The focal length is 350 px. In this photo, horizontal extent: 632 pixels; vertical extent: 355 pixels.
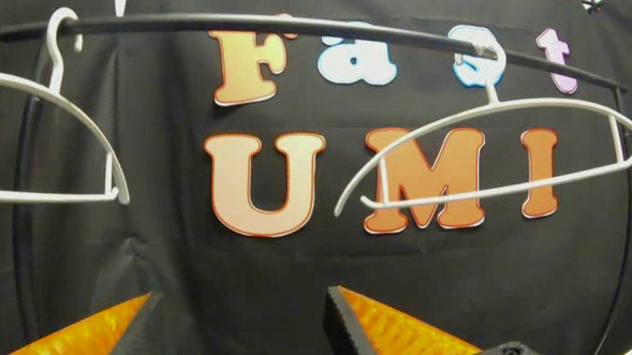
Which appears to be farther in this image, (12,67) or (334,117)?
(334,117)

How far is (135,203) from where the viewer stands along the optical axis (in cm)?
83.8

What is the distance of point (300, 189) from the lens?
0.848m

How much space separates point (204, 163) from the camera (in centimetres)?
86.1

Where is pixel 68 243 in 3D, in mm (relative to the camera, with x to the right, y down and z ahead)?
(-529, 187, 599)

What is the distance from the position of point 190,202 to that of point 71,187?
1.049 ft

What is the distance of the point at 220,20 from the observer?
0.254 metres

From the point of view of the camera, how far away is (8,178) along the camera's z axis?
40.8 cm

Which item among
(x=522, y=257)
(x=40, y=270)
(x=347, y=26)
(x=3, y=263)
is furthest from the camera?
(x=522, y=257)

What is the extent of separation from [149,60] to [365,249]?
0.879m

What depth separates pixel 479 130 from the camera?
0.879m

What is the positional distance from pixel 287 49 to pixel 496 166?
27.72 inches

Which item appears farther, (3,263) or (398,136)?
(398,136)

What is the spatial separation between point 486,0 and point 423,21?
355mm

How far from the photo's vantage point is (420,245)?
2.835ft

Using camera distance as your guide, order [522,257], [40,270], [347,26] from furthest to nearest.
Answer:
[522,257] > [40,270] > [347,26]

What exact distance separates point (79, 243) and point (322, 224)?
0.592 meters

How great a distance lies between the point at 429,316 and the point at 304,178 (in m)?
0.580

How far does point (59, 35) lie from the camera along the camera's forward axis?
0.691 ft

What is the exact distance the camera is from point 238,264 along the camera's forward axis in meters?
0.859

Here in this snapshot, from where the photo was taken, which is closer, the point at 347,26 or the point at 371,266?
the point at 347,26

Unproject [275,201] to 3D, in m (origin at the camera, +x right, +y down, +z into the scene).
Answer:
(-0.100, 0.067, 0.849)

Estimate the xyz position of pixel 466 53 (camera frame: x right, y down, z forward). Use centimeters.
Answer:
(17.4, -14.7, 33.3)
